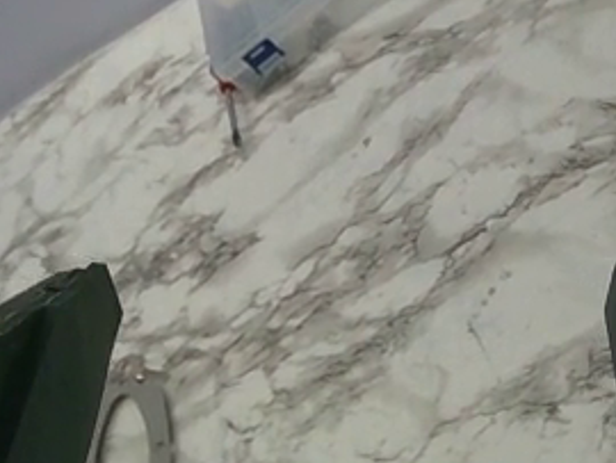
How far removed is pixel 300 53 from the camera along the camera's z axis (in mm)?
717

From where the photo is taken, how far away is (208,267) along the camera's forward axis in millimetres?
679

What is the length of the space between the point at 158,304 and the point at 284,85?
0.649 feet

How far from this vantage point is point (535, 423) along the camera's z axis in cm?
45.6

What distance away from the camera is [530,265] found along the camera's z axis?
49.9 cm

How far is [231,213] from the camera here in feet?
2.267

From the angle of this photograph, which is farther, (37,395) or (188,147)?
(188,147)

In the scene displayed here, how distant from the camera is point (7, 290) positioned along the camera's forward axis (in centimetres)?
84.7

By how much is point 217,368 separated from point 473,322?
0.199m

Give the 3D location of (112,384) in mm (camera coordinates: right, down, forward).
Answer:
(-144, 113, 690)

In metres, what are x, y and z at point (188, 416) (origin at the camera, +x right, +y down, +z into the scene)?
(-0.079, 0.124, 0.622)

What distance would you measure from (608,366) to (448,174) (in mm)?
174

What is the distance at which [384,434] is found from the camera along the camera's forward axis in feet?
1.685

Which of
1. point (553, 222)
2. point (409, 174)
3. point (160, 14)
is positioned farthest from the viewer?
point (160, 14)

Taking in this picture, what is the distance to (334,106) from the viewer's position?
66.9cm

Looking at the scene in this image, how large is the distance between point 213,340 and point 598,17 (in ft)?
1.115

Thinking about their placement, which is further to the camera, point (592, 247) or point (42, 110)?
point (42, 110)
